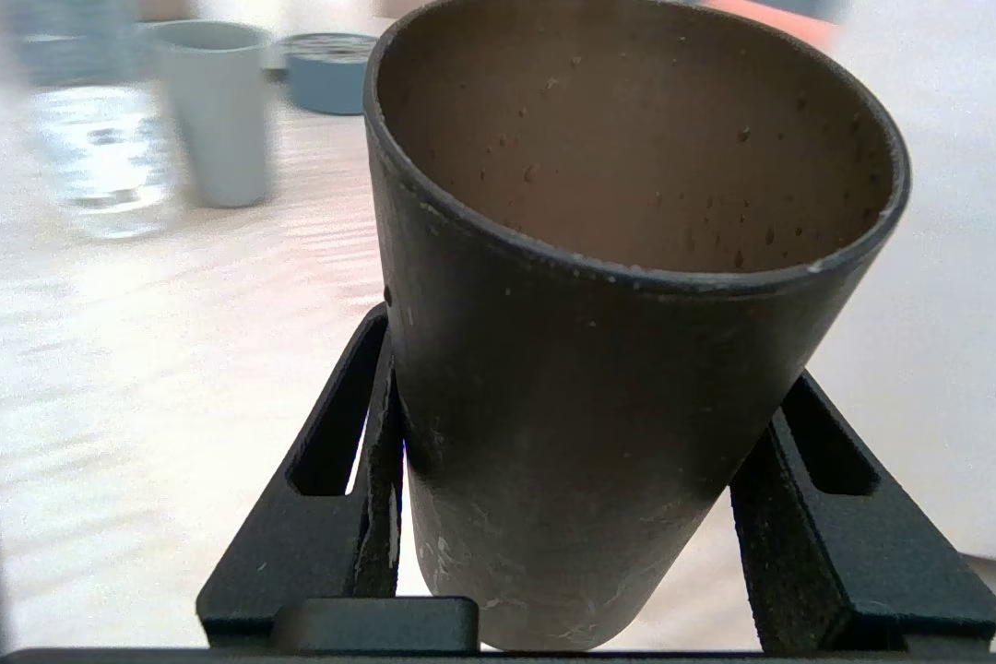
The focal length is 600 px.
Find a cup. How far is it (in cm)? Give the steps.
Location: (223, 118)
Opposite edges: (171, 114), (267, 113)
Apparent size = sqrt((267 - 171)^2 + (114 - 113)^2) = 96 px
Physical size ≈ 6.3 cm
Depth = focal length * physical size / apparent size = 600 * 6.3 / 96 = 39.4 cm
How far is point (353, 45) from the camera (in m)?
0.65
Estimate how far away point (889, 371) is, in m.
0.24
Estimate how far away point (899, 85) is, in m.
0.21
